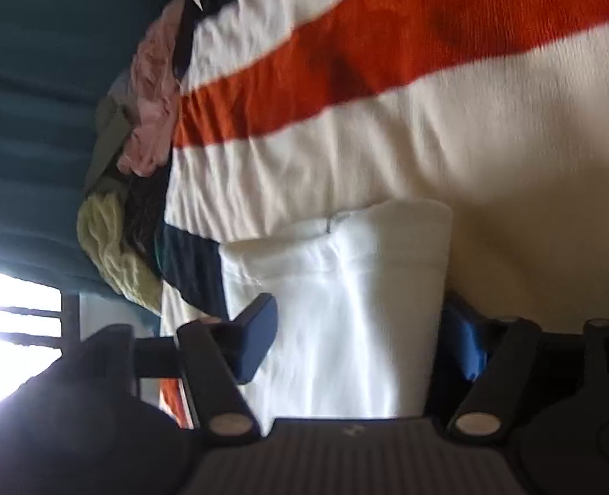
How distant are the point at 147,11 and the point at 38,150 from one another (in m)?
0.781

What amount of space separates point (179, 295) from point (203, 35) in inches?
14.82

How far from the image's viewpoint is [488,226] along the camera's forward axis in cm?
14.9

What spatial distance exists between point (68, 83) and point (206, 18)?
132.7cm

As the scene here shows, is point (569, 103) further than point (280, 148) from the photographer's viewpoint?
No

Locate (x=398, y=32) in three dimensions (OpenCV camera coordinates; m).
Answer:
(0.047, -0.112, 0.198)

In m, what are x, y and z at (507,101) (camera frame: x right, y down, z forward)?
(0.075, -0.054, 0.138)

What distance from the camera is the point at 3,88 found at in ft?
4.500

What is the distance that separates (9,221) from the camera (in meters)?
1.424

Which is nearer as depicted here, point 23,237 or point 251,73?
point 251,73

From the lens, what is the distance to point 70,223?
5.047ft

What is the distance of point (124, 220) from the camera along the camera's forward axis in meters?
1.346

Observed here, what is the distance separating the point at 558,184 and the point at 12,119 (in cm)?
190.4

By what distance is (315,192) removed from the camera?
10.46 inches

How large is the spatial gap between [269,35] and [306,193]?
0.203 metres

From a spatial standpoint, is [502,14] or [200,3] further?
[200,3]

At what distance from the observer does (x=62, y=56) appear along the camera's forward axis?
4.858ft

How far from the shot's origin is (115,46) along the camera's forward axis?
1583 mm

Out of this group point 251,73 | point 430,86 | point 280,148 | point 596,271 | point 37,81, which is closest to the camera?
point 596,271

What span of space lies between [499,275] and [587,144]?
0.057 meters

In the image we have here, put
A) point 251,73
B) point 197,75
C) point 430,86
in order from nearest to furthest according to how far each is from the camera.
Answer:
point 430,86 → point 251,73 → point 197,75

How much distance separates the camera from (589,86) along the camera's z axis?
10.6 cm

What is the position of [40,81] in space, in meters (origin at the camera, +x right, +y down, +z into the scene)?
(-1.145, -0.654, 1.450)
